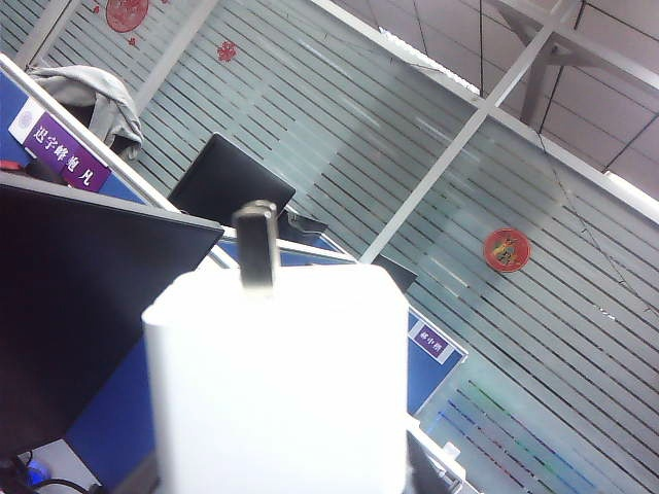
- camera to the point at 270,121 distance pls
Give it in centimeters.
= 198.9
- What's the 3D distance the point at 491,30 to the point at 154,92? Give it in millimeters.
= 1819
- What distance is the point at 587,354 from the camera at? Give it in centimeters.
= 149.7
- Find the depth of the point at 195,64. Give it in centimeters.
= 212.2
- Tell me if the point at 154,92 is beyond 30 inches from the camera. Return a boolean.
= true
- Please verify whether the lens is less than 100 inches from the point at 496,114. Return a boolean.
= true
